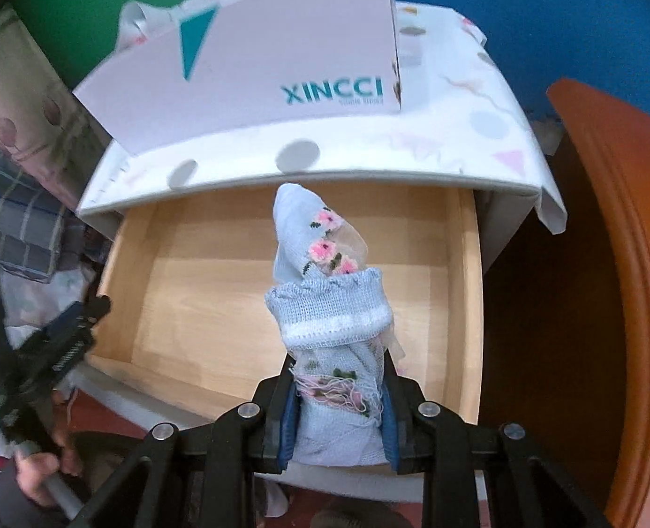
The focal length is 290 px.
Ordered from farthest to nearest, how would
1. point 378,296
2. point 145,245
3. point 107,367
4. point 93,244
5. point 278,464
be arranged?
1. point 93,244
2. point 145,245
3. point 107,367
4. point 378,296
5. point 278,464

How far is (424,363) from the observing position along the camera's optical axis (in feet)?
0.85

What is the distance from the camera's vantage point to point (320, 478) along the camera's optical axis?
0.15 metres

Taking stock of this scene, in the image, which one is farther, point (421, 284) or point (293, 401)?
point (421, 284)

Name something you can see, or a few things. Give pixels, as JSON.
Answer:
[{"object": "orange wooden board", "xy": [629, 253]}]

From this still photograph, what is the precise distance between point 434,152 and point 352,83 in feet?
0.26

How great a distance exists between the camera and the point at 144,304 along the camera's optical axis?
1.171 ft

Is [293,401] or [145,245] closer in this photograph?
[293,401]

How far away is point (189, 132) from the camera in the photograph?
249mm

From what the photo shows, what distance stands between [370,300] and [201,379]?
29.5cm

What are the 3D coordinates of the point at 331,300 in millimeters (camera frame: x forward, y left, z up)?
(86, -2, -11)

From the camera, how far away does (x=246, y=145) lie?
215mm

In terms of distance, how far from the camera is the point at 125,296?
0.33 metres

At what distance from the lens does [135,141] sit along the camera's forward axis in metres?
0.26

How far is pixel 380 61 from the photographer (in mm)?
160

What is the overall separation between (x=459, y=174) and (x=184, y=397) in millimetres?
309

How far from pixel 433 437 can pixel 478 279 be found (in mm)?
179

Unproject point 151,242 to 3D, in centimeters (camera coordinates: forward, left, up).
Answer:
(37.7, 26.0, 3.7)
